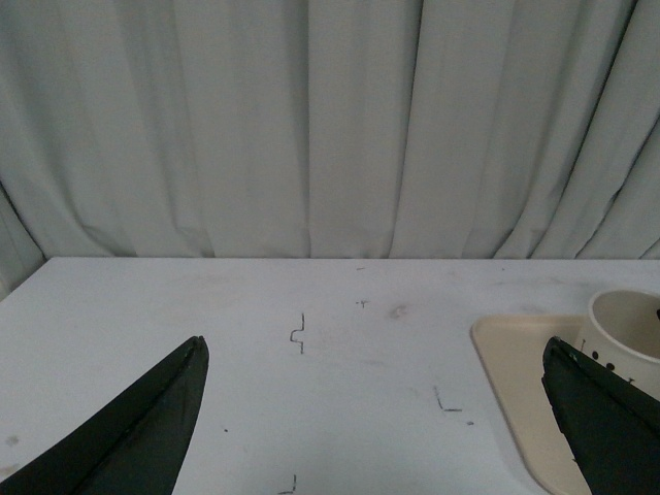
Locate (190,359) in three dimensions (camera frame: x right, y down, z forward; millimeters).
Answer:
(-30, 23, 89)

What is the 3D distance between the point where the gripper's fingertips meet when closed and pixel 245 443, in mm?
279

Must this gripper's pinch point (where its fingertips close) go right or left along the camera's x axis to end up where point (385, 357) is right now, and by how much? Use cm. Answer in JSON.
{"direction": "right", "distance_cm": 4.8}

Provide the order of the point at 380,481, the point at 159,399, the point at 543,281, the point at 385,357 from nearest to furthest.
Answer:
the point at 159,399, the point at 380,481, the point at 385,357, the point at 543,281

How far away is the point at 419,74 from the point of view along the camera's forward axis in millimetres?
429

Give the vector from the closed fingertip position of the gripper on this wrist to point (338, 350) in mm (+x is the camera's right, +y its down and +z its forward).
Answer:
(1, 79, 325)

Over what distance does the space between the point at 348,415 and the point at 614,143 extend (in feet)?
1.446

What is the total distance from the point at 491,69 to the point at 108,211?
490 millimetres

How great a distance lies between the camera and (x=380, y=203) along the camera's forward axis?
536 mm

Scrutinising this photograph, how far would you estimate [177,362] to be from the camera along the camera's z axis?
0.287 feet

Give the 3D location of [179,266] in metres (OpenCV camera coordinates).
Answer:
(-0.182, 0.016, 0.501)

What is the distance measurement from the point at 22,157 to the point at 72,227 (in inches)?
3.95

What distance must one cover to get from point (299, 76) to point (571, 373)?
41.0 centimetres

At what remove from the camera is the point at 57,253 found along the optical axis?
572mm

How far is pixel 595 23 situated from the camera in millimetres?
408

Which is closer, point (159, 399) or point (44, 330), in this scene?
point (159, 399)

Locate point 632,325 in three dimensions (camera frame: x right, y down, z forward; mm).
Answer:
(318, 76, 428)

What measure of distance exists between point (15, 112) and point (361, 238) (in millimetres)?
427

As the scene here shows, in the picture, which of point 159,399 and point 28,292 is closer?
point 159,399

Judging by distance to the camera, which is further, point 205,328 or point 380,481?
point 205,328

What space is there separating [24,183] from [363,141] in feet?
1.390

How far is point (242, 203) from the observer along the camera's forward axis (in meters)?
0.523

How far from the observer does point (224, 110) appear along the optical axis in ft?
1.478

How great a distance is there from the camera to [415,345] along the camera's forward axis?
1.435 feet

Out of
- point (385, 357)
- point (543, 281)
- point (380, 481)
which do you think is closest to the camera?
point (380, 481)

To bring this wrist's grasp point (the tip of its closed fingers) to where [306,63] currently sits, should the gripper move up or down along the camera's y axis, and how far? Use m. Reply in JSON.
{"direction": "up", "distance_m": 0.215}

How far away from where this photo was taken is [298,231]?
0.551 meters
